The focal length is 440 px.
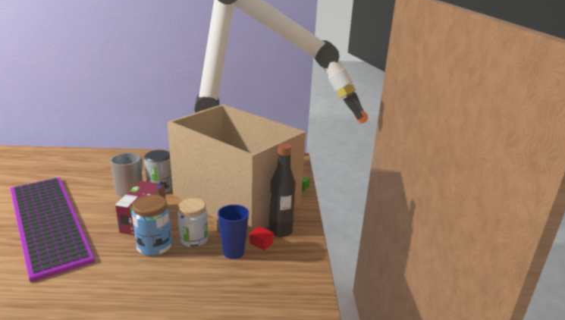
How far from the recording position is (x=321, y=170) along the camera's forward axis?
278.8cm

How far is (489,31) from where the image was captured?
29.93 inches

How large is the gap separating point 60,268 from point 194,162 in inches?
15.32

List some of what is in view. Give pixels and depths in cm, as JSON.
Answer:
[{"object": "cup", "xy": [233, 230], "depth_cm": 93.4}, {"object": "can", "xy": [158, 168], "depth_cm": 117.8}, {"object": "bottle", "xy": [282, 195], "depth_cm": 101.2}, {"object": "keyboard", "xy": [49, 230], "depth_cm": 101.7}]

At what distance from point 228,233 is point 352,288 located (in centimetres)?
103.9

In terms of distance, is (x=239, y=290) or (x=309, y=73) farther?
(x=309, y=73)

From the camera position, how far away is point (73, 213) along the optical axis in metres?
1.09

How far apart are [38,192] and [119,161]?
0.23 m

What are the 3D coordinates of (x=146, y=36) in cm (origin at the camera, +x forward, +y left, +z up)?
(150.5, 47.3, 43.2)

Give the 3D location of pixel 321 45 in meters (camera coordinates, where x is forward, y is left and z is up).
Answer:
(1.355, -0.121, 0.355)

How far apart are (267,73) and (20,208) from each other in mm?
898

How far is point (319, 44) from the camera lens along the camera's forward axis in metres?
1.35

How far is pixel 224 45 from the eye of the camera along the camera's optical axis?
1237 millimetres

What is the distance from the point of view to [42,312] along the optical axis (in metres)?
0.81

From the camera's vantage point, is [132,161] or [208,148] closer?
[208,148]

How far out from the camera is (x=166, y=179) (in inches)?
47.36

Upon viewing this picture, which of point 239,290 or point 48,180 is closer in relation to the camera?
point 239,290

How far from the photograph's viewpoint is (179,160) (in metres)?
1.15
